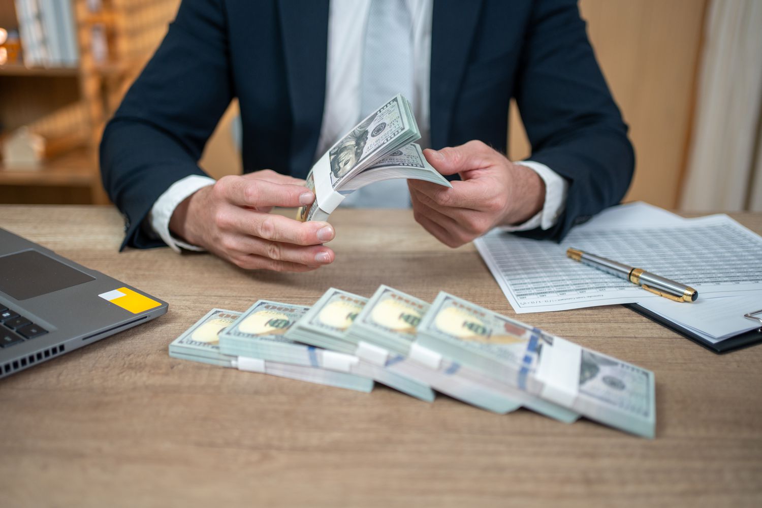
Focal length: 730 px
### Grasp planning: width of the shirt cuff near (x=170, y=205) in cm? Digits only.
6.2

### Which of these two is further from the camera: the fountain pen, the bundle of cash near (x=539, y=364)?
fountain pen

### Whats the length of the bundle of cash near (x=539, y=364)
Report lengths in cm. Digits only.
14.6

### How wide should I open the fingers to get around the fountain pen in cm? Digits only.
1.2

